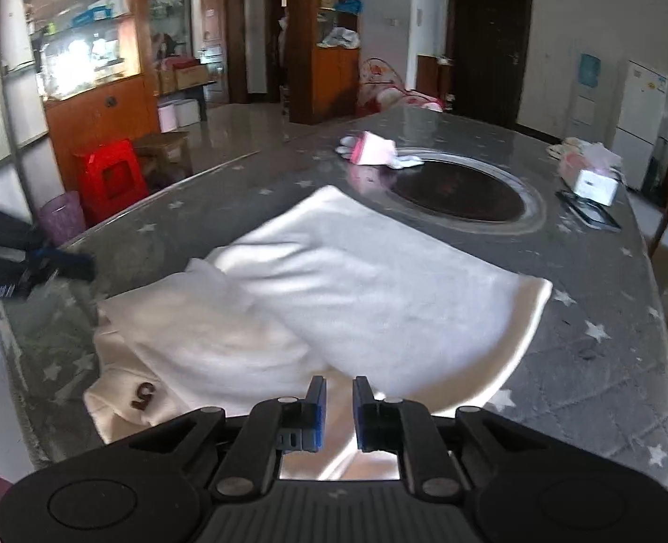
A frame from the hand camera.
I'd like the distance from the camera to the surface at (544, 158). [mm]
roughly 692 mm
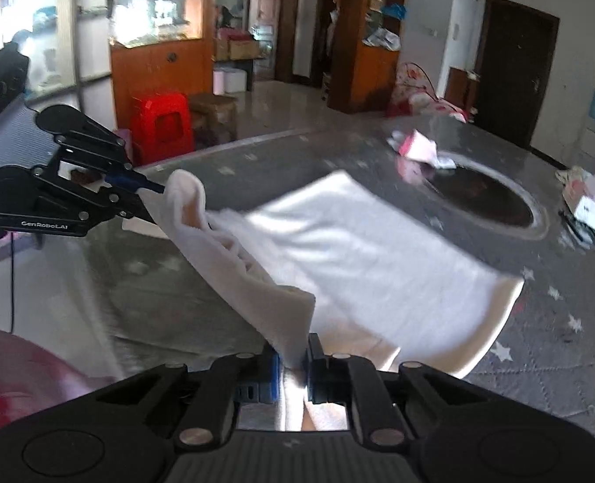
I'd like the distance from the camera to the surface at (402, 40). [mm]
roughly 3258 mm
